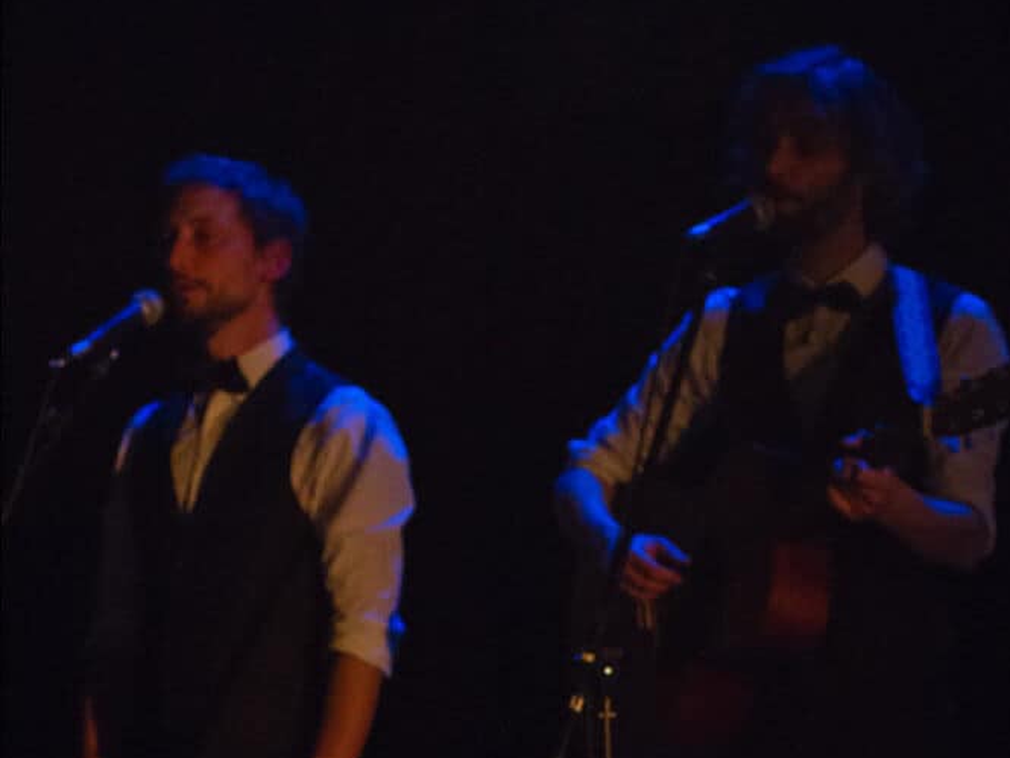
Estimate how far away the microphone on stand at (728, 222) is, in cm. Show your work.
Edge pixels: (685, 233), (773, 216)
Actual size: about 19.9 cm
Size in the image = sqrt((773 - 685)^2 + (233 - 216)^2) = 90 px
Focal length: about 4310 px
Depth = focal length * actual size / size in the image = 4310 * 19.9 / 90 = 953.0 cm
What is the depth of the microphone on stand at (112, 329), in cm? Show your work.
Edge pixels: (66, 366), (159, 292)
Actual size: about 28.7 cm
Size in the image = sqrt((159 - 66)^2 + (366 - 292)^2) = 119 px
Depth = focal length * actual size / size in the image = 4310 * 28.7 / 119 = 1039.5 cm
